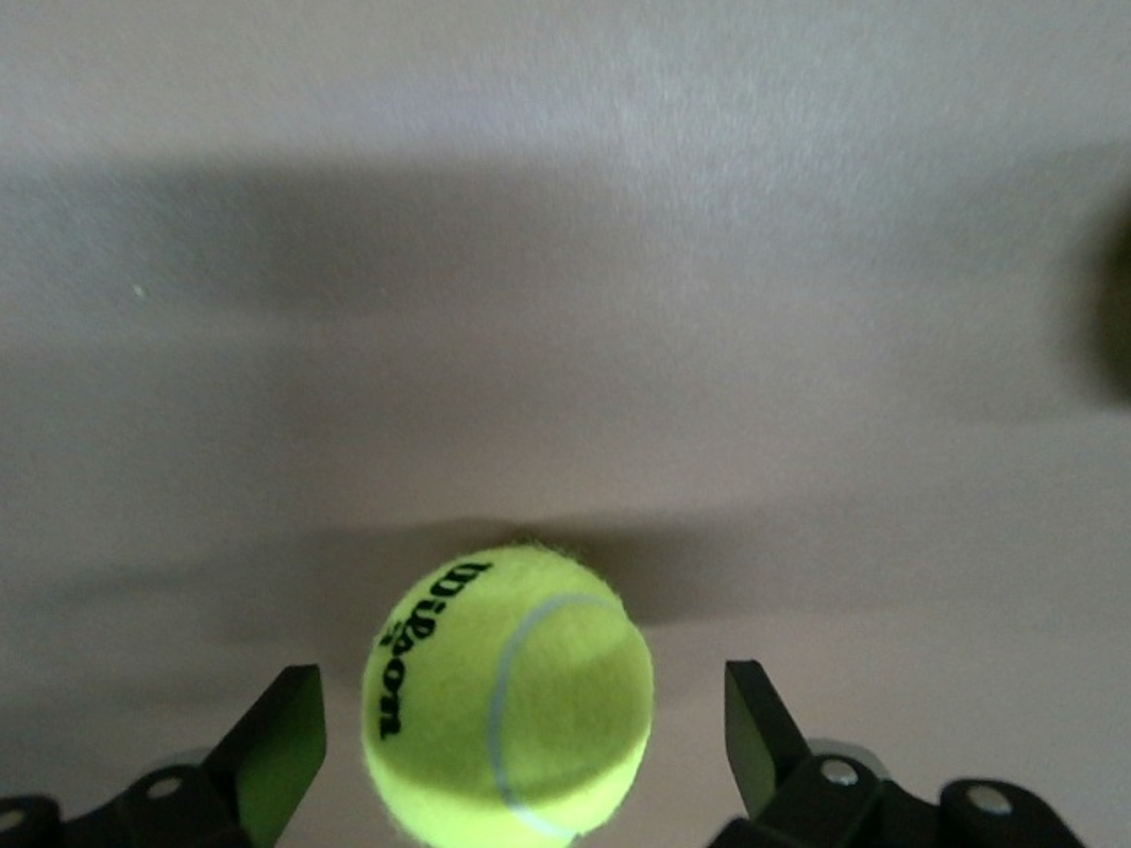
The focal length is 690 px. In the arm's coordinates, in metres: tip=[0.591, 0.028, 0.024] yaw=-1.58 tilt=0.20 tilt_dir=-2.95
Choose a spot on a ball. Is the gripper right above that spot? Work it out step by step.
Ball: pixel (508, 693)
Spot straight below the gripper: (524, 675)
Gap right in the image ≈ -0.002 m
Gap up in the image ≈ 0.015 m, after correcting for the viewing angle (in raw pixels, the point is below the landing spot)
Image right, in the arm's axes = (cos(yaw), sin(yaw)) = (cos(-1.58), sin(-1.58)) = (-0.009, -1.000)
Image up, in the arm's axes = (-sin(yaw), cos(yaw)) = (1.000, -0.009)
Move = gap right × image right + gap up × image up = -0.002 × (-0.009, -1.000) + 0.015 × (1.000, -0.009) = (0.015, 0.002) m
Target = tip + move = (0.591, 0.028) + (0.015, 0.002) = (0.606, 0.030) m
Length of the move = √(0.015² + 0.002²) = 0.015 m
Lined up (within 0.02 m)? 0.015 < 0.02, so yes
